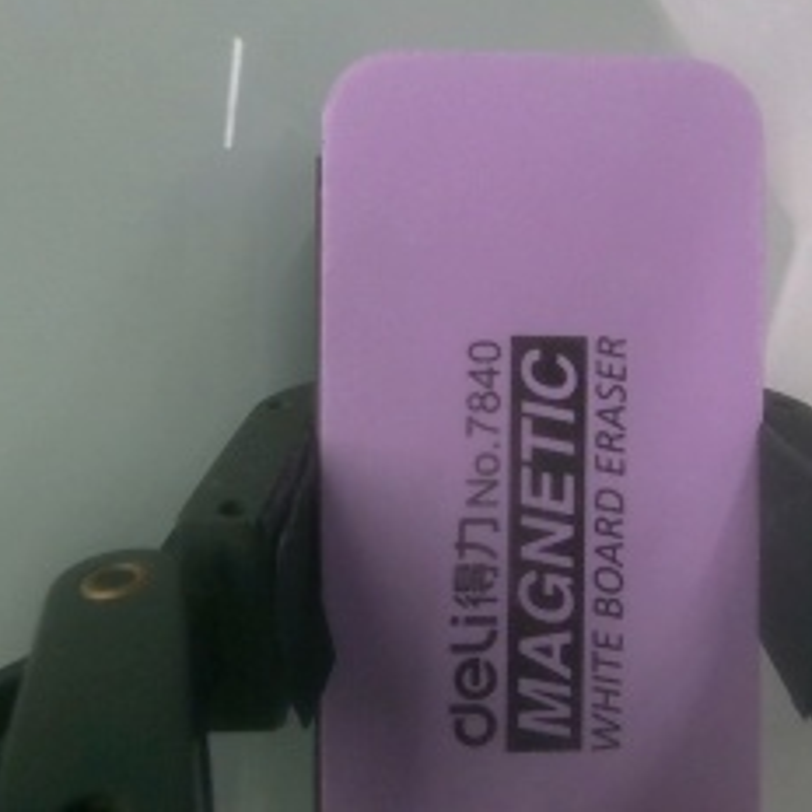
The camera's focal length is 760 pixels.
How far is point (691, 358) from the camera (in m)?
0.079
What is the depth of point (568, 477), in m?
0.077
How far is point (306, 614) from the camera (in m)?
0.074
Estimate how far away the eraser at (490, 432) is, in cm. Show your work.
Physical size ≈ 4.5 cm
Edge pixels: (320, 432), (754, 432)
Apparent size = 754 - 320 = 434 px
Distance from the camera = focal length · physical size / apparent size = 760 · 4.5 / 434 = 7.9 cm
